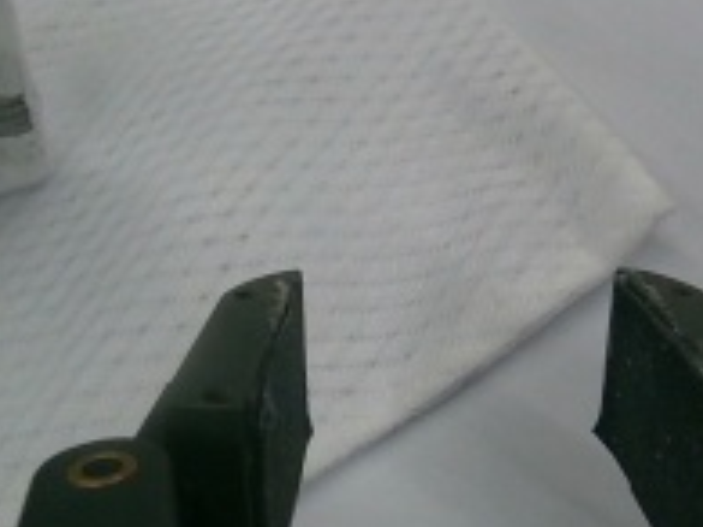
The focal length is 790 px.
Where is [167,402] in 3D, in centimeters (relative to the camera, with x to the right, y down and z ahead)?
(-1.7, 1.3, 7.3)

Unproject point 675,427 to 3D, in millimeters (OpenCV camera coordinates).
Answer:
(34, 17, 79)

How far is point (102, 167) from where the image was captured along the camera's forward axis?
0.192 m

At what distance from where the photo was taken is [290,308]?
0.094 m

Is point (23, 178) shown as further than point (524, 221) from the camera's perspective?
Yes

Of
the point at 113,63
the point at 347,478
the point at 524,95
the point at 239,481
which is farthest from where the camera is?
the point at 113,63

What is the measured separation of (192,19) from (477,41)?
0.250ft

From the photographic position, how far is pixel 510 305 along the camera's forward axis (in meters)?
0.150

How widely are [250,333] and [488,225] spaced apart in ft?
0.278

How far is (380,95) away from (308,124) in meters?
0.018

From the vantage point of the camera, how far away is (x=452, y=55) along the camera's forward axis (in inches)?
7.27

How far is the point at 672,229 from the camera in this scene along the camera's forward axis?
0.151 metres

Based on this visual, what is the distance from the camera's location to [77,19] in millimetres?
223

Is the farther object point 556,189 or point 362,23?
point 362,23

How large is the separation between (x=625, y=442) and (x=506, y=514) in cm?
4.5

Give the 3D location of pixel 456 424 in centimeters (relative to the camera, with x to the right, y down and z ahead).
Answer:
(1.9, 2.9, 14.1)

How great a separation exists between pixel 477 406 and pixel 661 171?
6.3 centimetres

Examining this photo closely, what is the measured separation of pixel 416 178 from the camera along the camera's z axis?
0.557 feet

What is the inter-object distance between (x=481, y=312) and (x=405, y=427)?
27 mm

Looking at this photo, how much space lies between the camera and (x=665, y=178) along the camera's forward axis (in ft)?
0.515

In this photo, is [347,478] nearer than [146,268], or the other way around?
[347,478]

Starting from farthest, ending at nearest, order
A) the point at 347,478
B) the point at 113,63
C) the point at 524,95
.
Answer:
the point at 113,63 > the point at 524,95 > the point at 347,478

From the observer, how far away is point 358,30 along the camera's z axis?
19.6 cm
